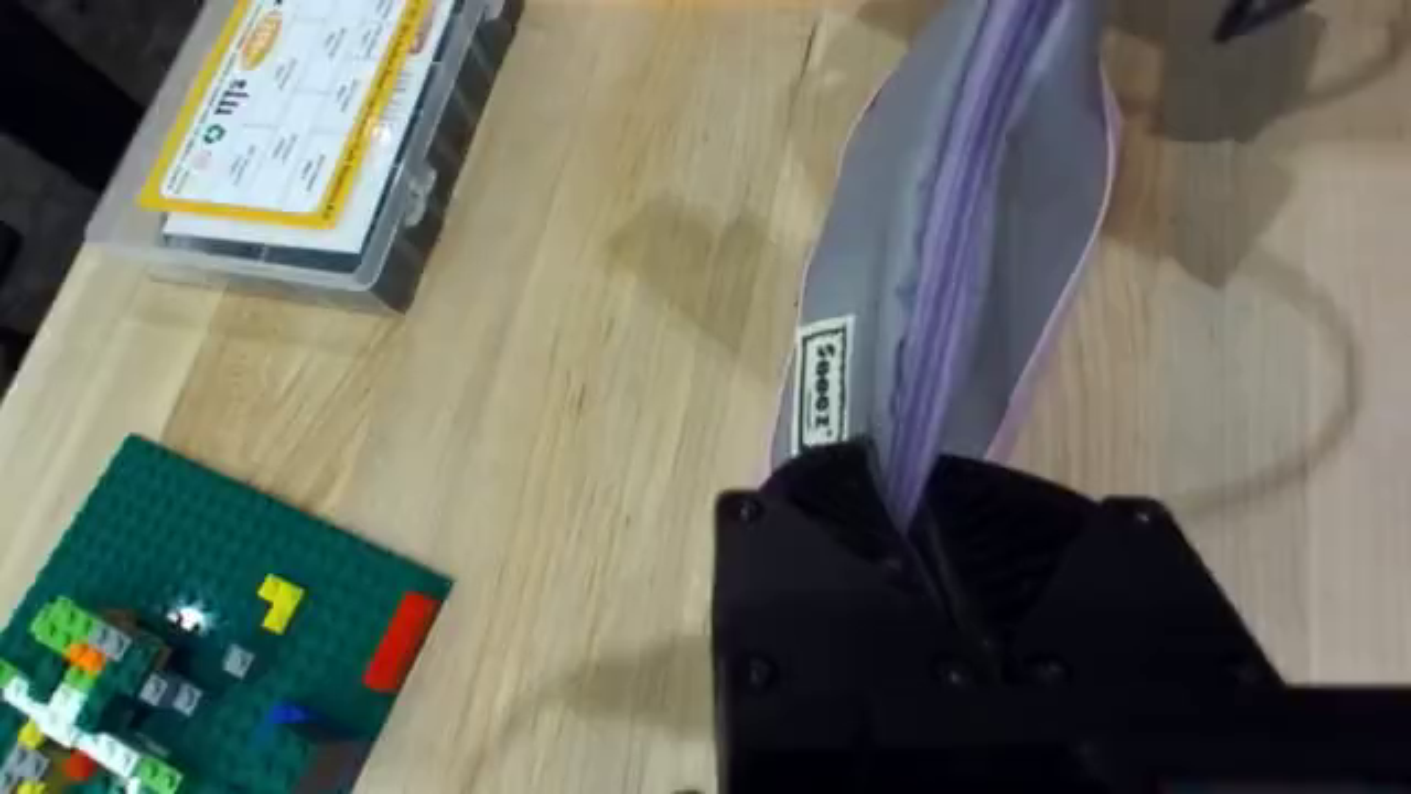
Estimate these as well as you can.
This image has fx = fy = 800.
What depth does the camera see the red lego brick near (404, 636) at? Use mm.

I'd estimate 271 millimeters.

